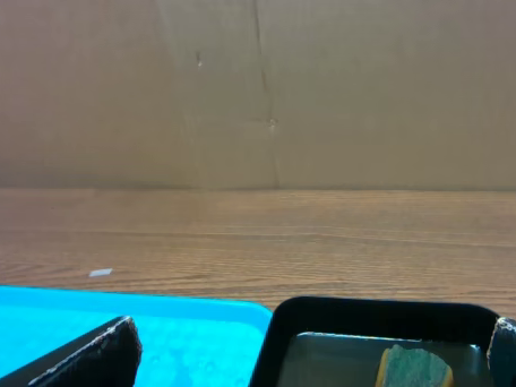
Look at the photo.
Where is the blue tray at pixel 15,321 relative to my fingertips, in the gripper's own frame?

31.2 cm to the left / 20.0 cm down / 21.9 cm forward

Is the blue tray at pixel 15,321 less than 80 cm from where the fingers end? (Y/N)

Y

